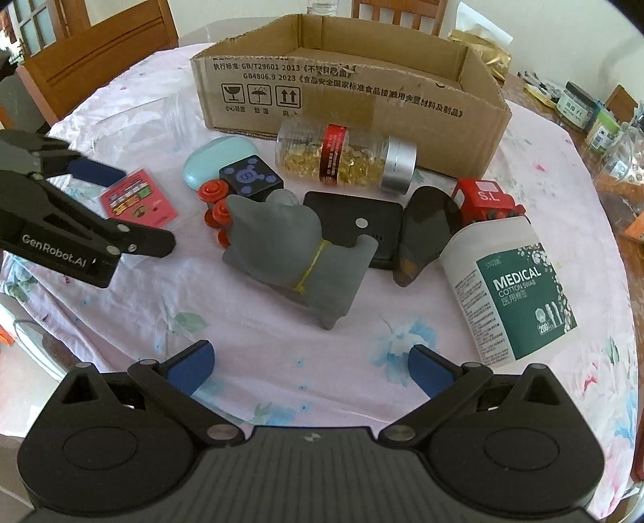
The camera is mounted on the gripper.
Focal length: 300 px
Estimate the distance from the camera to point 124,311. A rough figure will do. Reply in plain English.
Answer:
Point 124,311 sits about 0.16 metres away.
Order the red toy @ 483,201 and the white cotton swab tub @ 511,294 by distance to the camera: which is closest? Reply in plain English.
Answer:
the white cotton swab tub
Give the depth of the capsule bottle @ 346,157 relative to the camera. A rough figure will do. Reply in plain English.
Answer:
0.18 metres from the camera.
How far from the camera would you say the dark stone @ 423,237 is? A rough figure will do. Reply in plain English.
Answer:
About 0.17 metres from the camera.
